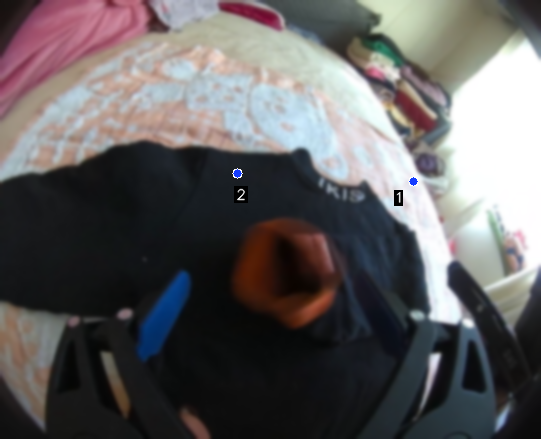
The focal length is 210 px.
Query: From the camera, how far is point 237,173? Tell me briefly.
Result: It's 8.2 inches away.
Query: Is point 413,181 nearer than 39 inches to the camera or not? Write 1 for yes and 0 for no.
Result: 1
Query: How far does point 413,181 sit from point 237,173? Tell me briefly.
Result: Close to 22.5 inches.
